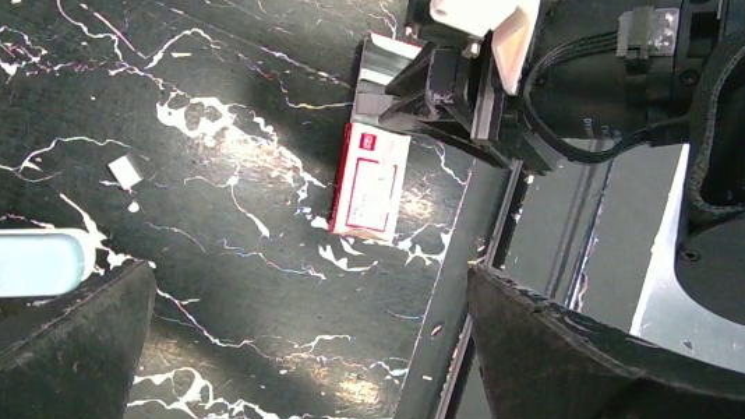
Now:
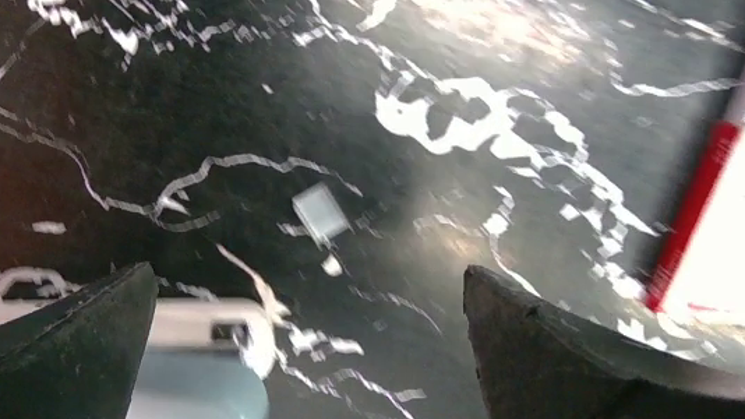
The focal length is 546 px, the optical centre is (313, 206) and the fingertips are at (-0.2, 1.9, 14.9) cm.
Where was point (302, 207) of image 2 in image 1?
[114, 169]
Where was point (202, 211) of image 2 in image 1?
[50, 169]
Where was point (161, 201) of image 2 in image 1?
[24, 163]
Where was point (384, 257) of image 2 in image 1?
[166, 201]
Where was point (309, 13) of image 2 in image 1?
[116, 59]
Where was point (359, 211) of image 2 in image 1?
[150, 172]
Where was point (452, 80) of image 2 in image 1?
[199, 98]
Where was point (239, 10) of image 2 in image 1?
[77, 56]
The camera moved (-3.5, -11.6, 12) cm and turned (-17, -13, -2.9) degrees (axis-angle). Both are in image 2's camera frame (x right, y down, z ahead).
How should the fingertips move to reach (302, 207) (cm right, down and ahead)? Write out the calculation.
Same point in image 1: (114, 169)
Lens distortion: small
With the camera's turn undone = (114, 169) rotated by (17, 13, 2.9) degrees = (244, -3)
Shift in y = -3 − 207 = -210 px
Pixels from centre = -3 − 206 = -209 px
Depth = (focal length × move down − pixels from centre × move ahead) ÷ shift = (546 × (-11.6) − (-209) × 12) ÷ (-210) = (-6333.6 − (-2508)) ÷ (-210) = -3825.6 ÷ (-210) = 18.2 cm
Right of the camera = (x − centre x) × depth ÷ focal length = (302 − 313) × 18.2 ÷ 546 = -0.4 cm
Down from the camera = (y − centre y) × depth ÷ focal length = (207 − 206) × 18.2 ÷ 546 = 0.0 cm
From the fingertips = (right, down, depth) − fingertips = (-0.4, 0.0, 18.2) − (-0.2, 1.9, 14.9) = (-0.2, -1.9, 3.3) cm
Would the fingertips close on that exact spot? no
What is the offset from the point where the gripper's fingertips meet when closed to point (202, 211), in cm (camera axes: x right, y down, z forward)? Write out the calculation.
Same point in image 1: (50, 169)
Lens distortion: small
With the camera's turn undone = (50, 169) rotated by (17, 13, 2.9) degrees = (184, -3)
Shift in y = -3 − 211 = -214 px
Pixels from centre = -3 − 206 = -209 px
Depth = (focal length × move down − pixels from centre × move ahead) ÷ shift = (546 × (-11.6) − (-209) × 12) ÷ (-214) = (-6333.6 − (-2508)) ÷ (-214) = -3825.6 ÷ (-214) = 17.9 cm
Right of the camera = (x − centre x) × depth ÷ focal length = (202 − 313) × 17.9 ÷ 546 = -3.6 cm
Down from the camera = (y − centre y) × depth ÷ focal length = (211 − 206) × 17.9 ÷ 546 = 0.2 cm
From the fingertips = (right, down, depth) − fingertips = (-3.6, 0.2, 17.9) − (-0.2, 1.9, 14.9) = (-3.4, -1.7, 3.0) cm
Would the fingertips close on that exact spot? no
